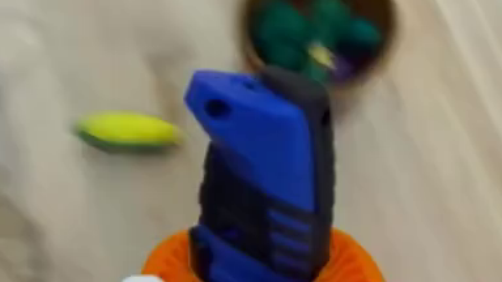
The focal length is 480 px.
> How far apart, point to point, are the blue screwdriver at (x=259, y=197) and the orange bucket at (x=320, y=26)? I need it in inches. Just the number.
14.3
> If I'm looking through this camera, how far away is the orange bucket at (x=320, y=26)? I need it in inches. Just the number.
18.2
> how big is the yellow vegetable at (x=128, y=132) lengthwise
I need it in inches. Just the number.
3.8
